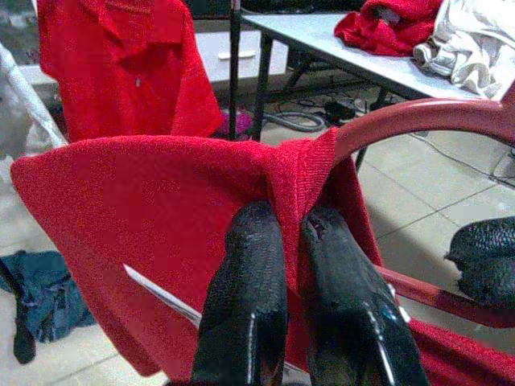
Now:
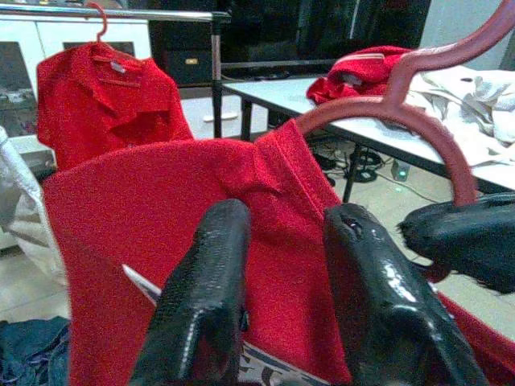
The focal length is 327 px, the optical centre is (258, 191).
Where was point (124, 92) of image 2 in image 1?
[132, 18]
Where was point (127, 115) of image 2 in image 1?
[136, 46]
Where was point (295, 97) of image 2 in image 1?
[321, 34]
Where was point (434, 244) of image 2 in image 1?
moved
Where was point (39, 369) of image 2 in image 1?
[57, 296]
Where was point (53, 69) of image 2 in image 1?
out of view
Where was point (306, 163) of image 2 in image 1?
moved
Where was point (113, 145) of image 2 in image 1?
[120, 78]
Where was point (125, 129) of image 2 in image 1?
[135, 62]
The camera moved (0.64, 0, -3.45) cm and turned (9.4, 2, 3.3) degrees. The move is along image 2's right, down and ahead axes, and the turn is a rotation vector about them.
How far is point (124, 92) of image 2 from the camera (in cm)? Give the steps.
In image 1: (132, 18)
Lens distortion: small
Without the rotation = (132, 18) rotated by (-9.4, -2, -3.3) degrees = (120, 87)
Shift in y = 87 - 92 = -5 px, too small to triangulate
Estimated depth ≈ 73.6 cm
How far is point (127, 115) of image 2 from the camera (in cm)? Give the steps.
In image 1: (136, 46)
Lens distortion: small
Without the rotation = (136, 46) rotated by (-9.4, -2, -3.3) degrees = (124, 112)
Shift in x = 124 - 127 = -3 px, too small to triangulate
Estimated depth ≈ 74.8 cm
